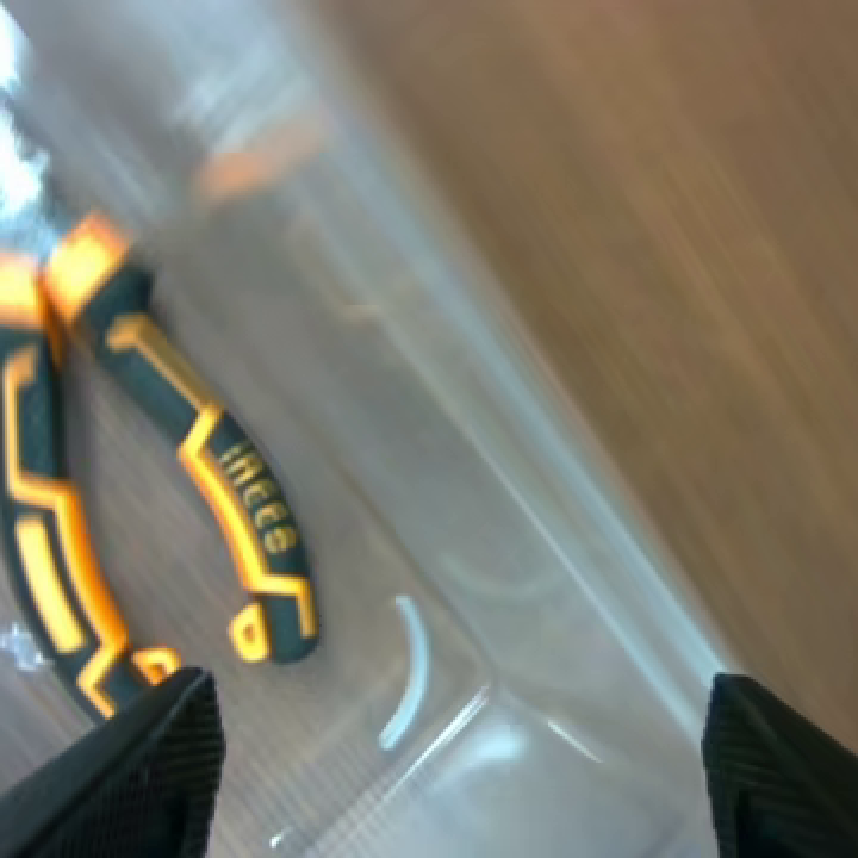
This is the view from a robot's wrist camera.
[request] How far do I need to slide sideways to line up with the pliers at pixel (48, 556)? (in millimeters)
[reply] Should be 84 millimeters to the left.
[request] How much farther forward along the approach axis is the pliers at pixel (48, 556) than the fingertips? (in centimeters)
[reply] Looks like 5.7 centimeters.
